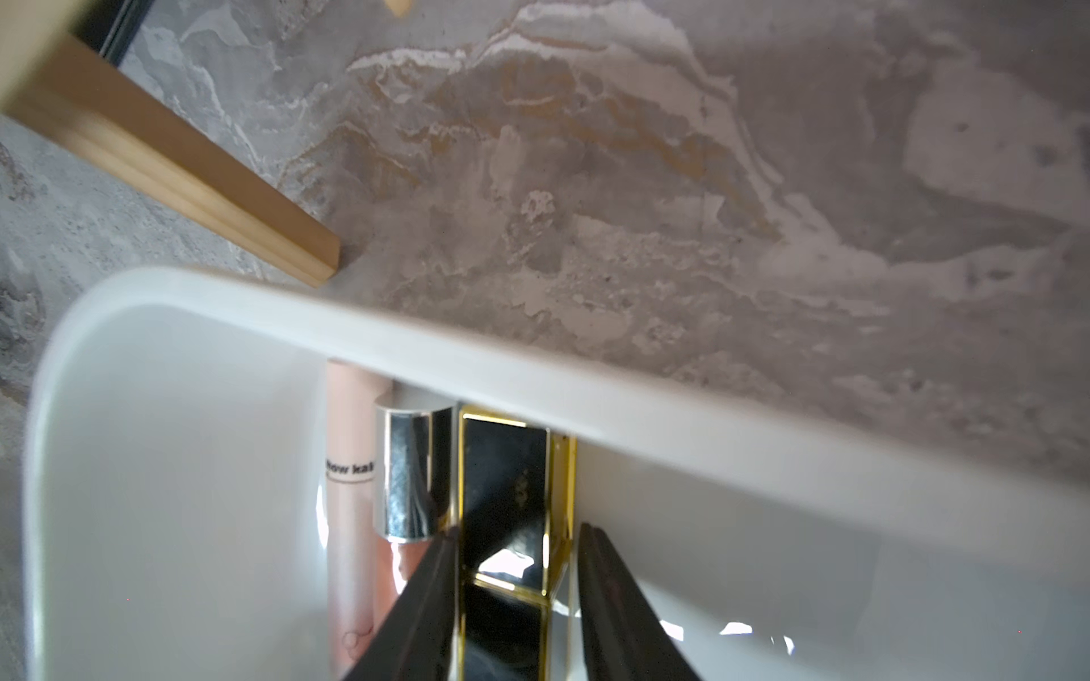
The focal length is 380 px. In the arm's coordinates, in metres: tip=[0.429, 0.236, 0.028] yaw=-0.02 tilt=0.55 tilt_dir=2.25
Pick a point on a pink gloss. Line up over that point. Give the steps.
Pink gloss: pixel (348, 448)
Spot straight below the gripper: (543, 555)
Error right in the picture: about -0.054 m
Error up in the picture: about 0.021 m
Picture right, in the arm's axes = (cos(yaw), sin(yaw)) = (cos(-0.02), sin(-0.02)) = (1.000, -0.020)
Picture up, in the arm's axes = (-sin(yaw), cos(yaw)) = (0.020, 1.000)
Move = error right * picture right + error up * picture up = -0.054 * (1.000, -0.020) + 0.021 * (0.020, 1.000) = (-0.054, 0.022) m
New position = tip + move = (0.429, 0.236) + (-0.054, 0.022) = (0.375, 0.258) m
Length of the move = sqrt((-0.054)^2 + 0.022^2) = 0.058 m
Lined up before moving (within 0.02 m)? 0.058 >= 0.02, so no
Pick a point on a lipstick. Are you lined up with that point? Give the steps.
Lipstick: pixel (506, 473)
Spot straight below the gripper: (543, 555)
Error right in the picture: about -0.004 m
Error up in the picture: about 0.023 m
Picture right, in the arm's axes = (cos(yaw), sin(yaw)) = (cos(-0.02), sin(-0.02)) = (1.000, -0.020)
Picture up, in the arm's axes = (-sin(yaw), cos(yaw)) = (0.020, 1.000)
Move = error right * picture right + error up * picture up = -0.004 * (1.000, -0.020) + 0.023 * (0.020, 1.000) = (-0.004, 0.023) m
New position = tip + move = (0.429, 0.236) + (-0.004, 0.023) = (0.425, 0.259) m
Length of the move = sqrt((-0.004)^2 + 0.023^2) = 0.023 m
Lined up (within 0.02 m)? 0.023 >= 0.02, so no
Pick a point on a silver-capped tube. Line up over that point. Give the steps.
Silver-capped tube: pixel (410, 473)
Spot straight below the gripper: (543, 555)
Error right in the picture: about -0.031 m
Error up in the picture: about 0.018 m
Picture right, in the arm's axes = (cos(yaw), sin(yaw)) = (cos(-0.02), sin(-0.02)) = (1.000, -0.020)
Picture up, in the arm's axes = (-sin(yaw), cos(yaw)) = (0.020, 1.000)
Move = error right * picture right + error up * picture up = -0.031 * (1.000, -0.020) + 0.018 * (0.020, 1.000) = (-0.031, 0.019) m
New position = tip + move = (0.429, 0.236) + (-0.031, 0.019) = (0.398, 0.255) m
Length of the move = sqrt((-0.031)^2 + 0.019^2) = 0.036 m
Lined up before moving (within 0.02 m)? 0.036 >= 0.02, so no
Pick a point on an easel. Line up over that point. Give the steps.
Easel: pixel (176, 171)
Spot straight below the gripper: (543, 555)
Error right in the picture: about -0.071 m
Error up in the picture: about 0.084 m
Picture right, in the arm's axes = (cos(yaw), sin(yaw)) = (cos(-0.02), sin(-0.02)) = (1.000, -0.020)
Picture up, in the arm's axes = (-sin(yaw), cos(yaw)) = (0.020, 1.000)
Move = error right * picture right + error up * picture up = -0.071 * (1.000, -0.020) + 0.084 * (0.020, 1.000) = (-0.069, 0.085) m
New position = tip + move = (0.429, 0.236) + (-0.069, 0.085) = (0.360, 0.321) m
Length of the move = sqrt((-0.069)^2 + 0.085^2) = 0.109 m
Lined up before moving (within 0.02 m)? 0.109 >= 0.02, so no
